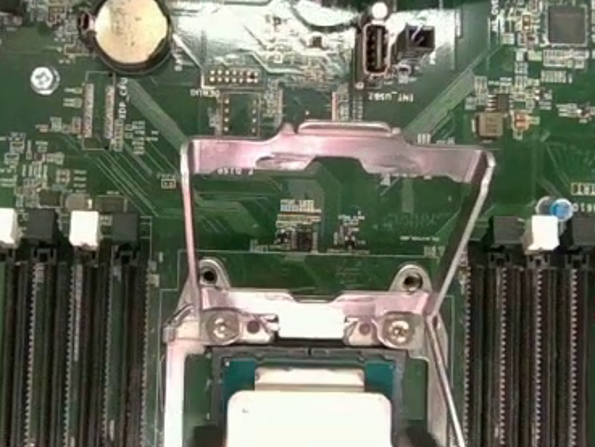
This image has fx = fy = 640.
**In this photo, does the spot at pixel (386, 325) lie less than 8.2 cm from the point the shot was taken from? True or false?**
False

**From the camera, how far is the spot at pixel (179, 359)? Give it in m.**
0.171 m

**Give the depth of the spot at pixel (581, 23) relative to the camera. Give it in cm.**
18.2 cm

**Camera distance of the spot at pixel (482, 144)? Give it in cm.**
18.1 cm

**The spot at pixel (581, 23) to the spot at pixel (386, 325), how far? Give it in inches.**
4.0 in

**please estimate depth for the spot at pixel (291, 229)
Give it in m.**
0.175 m

